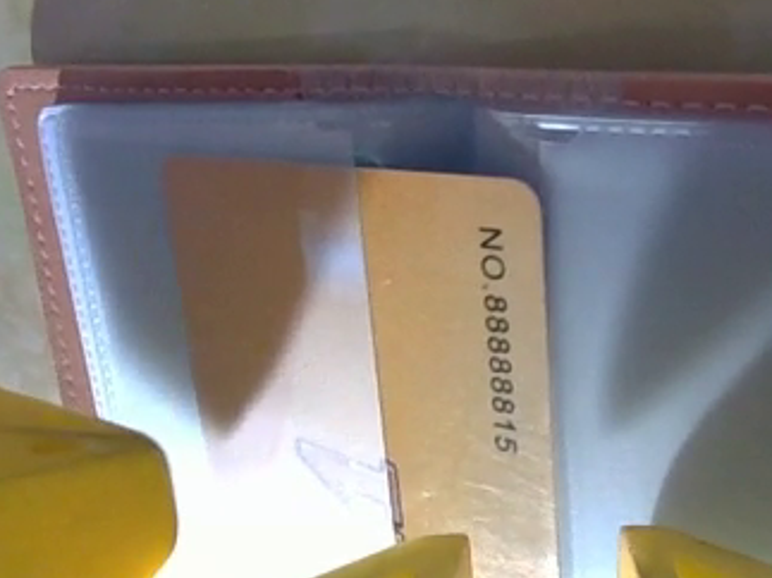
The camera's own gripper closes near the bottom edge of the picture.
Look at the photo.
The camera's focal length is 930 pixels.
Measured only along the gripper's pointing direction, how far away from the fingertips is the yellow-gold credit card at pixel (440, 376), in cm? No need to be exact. 2 centimetres
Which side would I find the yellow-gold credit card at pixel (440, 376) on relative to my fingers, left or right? Left
